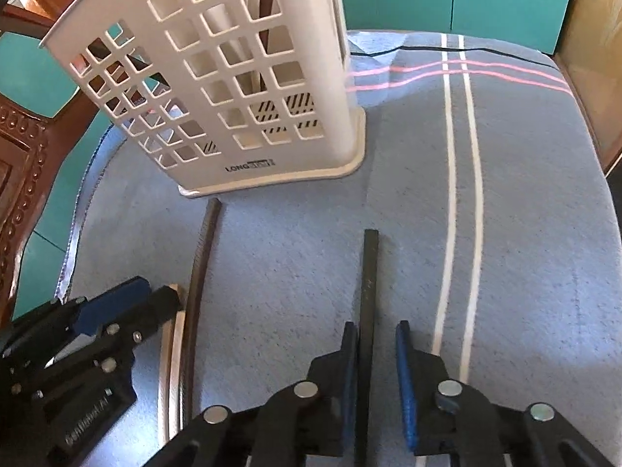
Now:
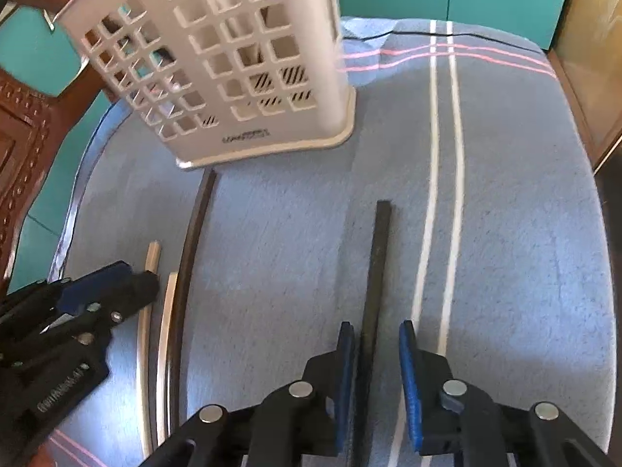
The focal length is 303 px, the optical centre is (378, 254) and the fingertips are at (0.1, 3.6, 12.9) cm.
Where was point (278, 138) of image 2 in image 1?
[285, 168]
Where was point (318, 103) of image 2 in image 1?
[326, 132]
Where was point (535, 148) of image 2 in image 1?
[556, 175]
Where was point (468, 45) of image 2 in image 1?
[482, 61]
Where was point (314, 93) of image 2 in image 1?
[321, 120]
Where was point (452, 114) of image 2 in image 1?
[469, 138]
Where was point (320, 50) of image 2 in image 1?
[327, 74]
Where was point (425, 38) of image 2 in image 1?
[436, 53]
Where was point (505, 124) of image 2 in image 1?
[524, 149]
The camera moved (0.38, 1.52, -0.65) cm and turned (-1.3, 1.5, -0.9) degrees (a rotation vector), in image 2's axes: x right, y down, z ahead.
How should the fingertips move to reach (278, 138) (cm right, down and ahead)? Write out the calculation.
Same point in image 1: (285, 168)
Lens distortion: too large to triangulate
Depth by eye ≈ 16.4 cm
Right of the camera ≈ -5.9 cm
Down from the camera ≈ -6.9 cm
Offset = (right, down, depth) - fingertips = (-5.9, -6.9, 16.4) - (0.1, 3.6, 12.9) = (-6.0, -10.5, 3.5) cm
Between the fingers? no
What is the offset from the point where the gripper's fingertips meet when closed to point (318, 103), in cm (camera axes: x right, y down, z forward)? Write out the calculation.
Same point in image 1: (326, 132)
Lens distortion: too large to triangulate
Depth by eye ≈ 14.1 cm
Right of the camera ≈ -3.1 cm
Down from the camera ≈ -7.8 cm
Offset = (right, down, depth) - fingertips = (-3.1, -7.8, 14.1) - (0.1, 3.6, 12.9) = (-3.2, -11.4, 1.2) cm
Between the fingers? no
